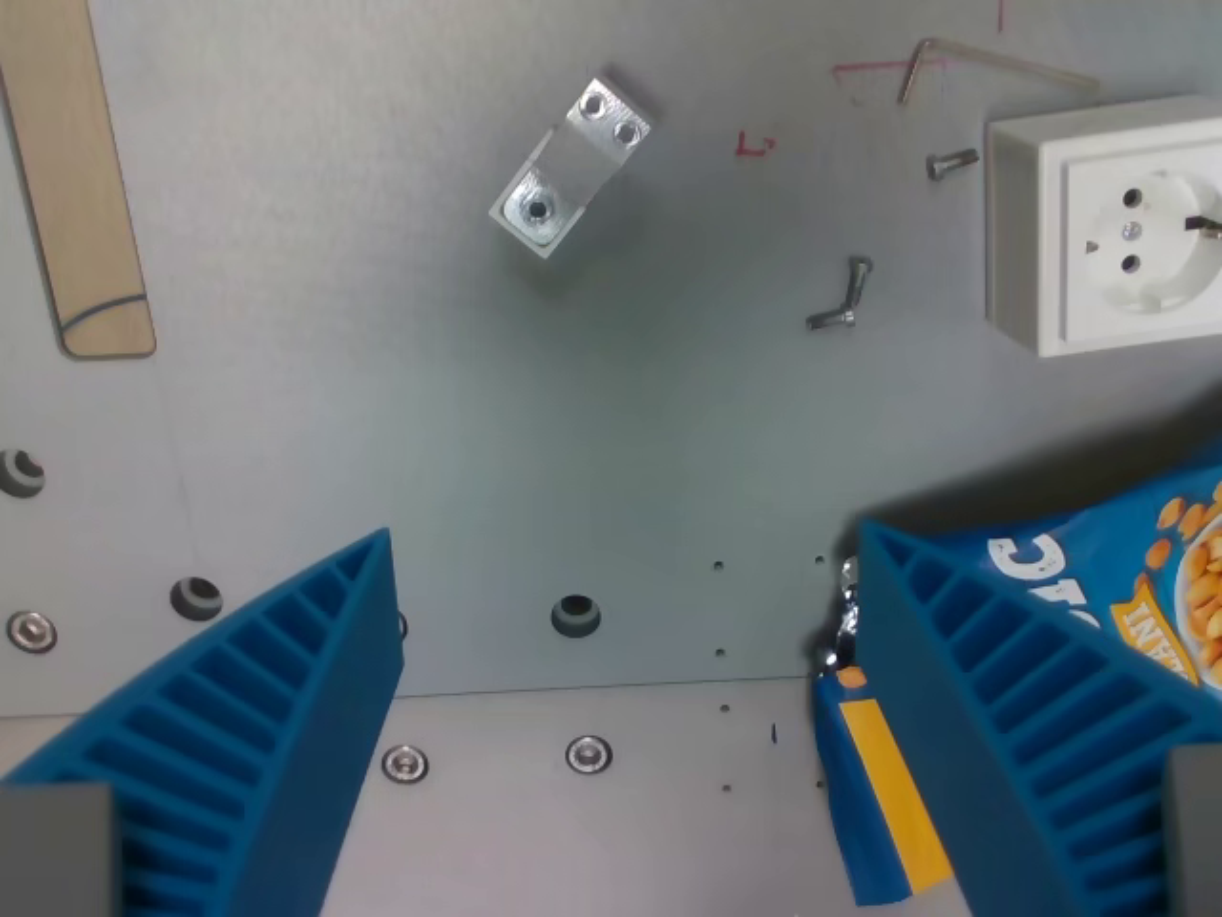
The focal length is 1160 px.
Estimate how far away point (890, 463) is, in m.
0.362
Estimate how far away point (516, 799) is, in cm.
41.2
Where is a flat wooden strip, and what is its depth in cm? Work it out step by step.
Position in the image: (79, 180)
Opposite edges: (25, 188), (118, 169)
Apparent size = √((118 - 25)² + (188 - 169)²) = 95 px
True size ≈ 2.7 cm
Distance = focal length × true size / apparent size = 1160 × 2.7 / 95 = 33.0 cm
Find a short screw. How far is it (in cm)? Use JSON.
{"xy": [951, 165], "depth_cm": 32.6}
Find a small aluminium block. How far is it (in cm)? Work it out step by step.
Position in the image: (568, 165)
Opposite edges: (515, 236), (627, 95)
Apparent size = √((627 - 515)² + (236 - 95)²) = 180 px
True size ≈ 4.8 cm
Distance = focal length × true size / apparent size = 1160 × 4.8 / 180 = 30.9 cm
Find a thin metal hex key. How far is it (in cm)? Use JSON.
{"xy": [1030, 67], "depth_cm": 31.6}
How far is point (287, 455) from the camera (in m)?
0.357
